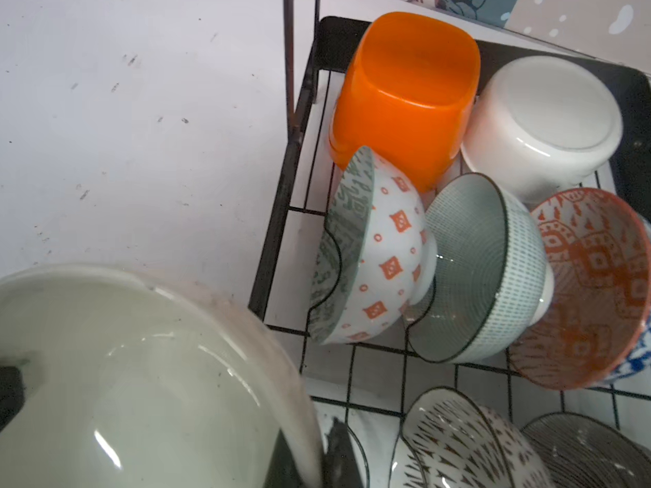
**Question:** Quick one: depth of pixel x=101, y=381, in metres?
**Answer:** 0.120 m

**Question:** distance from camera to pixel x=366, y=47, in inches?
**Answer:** 9.5 in

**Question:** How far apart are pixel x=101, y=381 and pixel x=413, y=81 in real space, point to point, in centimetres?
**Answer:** 22.9 cm

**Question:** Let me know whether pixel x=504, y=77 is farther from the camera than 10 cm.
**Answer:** yes

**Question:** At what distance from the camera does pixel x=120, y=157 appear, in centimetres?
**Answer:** 31.3 cm

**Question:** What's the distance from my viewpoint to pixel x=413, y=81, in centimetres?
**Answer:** 23.2 cm

